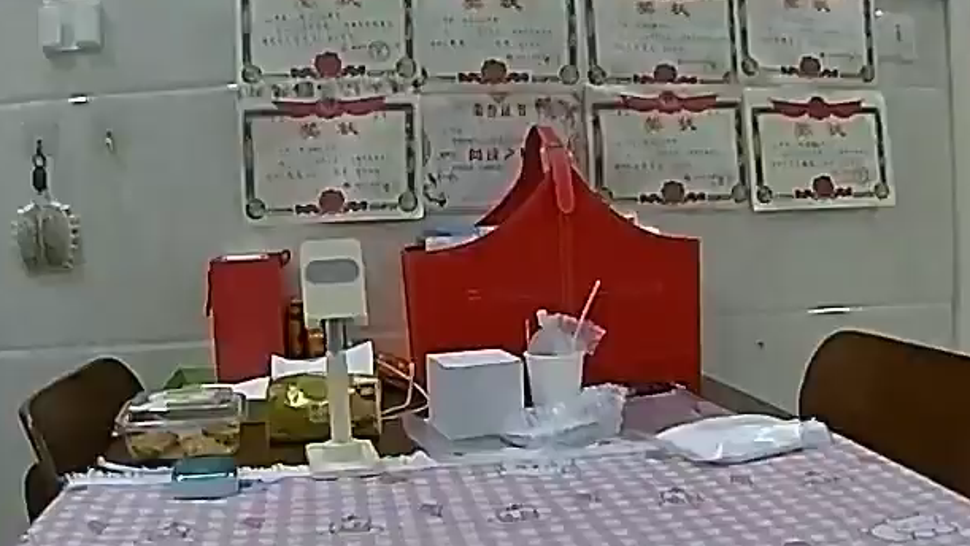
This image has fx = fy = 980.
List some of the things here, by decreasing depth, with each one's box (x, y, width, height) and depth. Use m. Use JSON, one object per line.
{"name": "red gift box", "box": [402, 125, 300, 262], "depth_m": 1.308}
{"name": "white paper cup", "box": [525, 352, 61, 58], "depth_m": 1.142}
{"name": "white tissue box", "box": [425, 348, 100, 92], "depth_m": 1.118}
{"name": "brown wooden chair", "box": [21, 357, 122, 160], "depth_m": 1.042}

